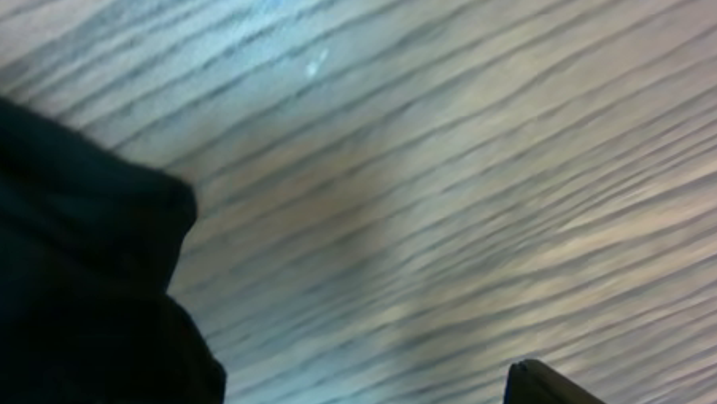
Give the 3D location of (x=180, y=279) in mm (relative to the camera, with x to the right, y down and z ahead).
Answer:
(-55, 24, 155)

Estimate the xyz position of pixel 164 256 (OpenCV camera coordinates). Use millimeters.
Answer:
(-58, 17, 152)

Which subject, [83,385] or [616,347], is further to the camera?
[616,347]

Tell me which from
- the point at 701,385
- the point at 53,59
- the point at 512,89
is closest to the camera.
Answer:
the point at 53,59

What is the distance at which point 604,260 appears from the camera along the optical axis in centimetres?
17.8

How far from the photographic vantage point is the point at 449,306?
171 mm

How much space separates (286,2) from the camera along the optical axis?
0.150 m

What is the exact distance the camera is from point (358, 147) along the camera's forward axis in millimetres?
159

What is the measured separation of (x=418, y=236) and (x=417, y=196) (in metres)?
0.013

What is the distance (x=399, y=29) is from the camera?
15.6cm

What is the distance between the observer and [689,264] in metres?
0.183

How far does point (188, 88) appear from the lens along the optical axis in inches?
5.84

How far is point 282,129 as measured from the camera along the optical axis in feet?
0.506

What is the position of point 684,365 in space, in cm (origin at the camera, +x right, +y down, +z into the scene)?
(11.5, 5.8, 18.8)

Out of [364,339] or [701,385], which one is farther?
[701,385]

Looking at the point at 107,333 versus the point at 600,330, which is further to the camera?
the point at 600,330

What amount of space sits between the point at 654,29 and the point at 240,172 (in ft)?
0.458

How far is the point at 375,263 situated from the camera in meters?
0.165

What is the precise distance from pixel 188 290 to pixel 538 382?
0.356 feet

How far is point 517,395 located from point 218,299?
3.82 inches

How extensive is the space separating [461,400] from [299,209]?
85mm

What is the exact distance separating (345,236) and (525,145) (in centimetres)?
6.4

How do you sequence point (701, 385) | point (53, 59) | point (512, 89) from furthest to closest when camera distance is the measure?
point (701, 385), point (512, 89), point (53, 59)
